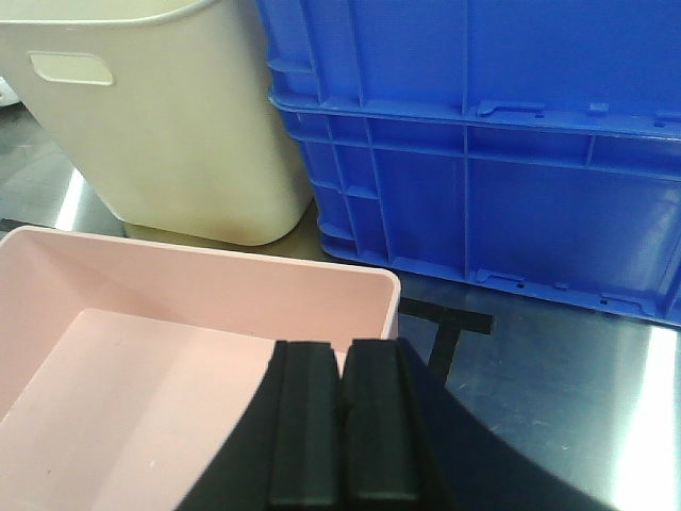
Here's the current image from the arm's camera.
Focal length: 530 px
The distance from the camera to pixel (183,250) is 0.372 meters.
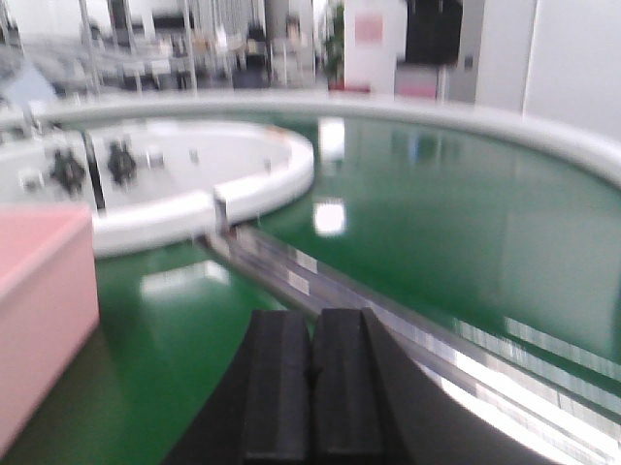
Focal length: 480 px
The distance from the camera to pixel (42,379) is 0.354 meters.
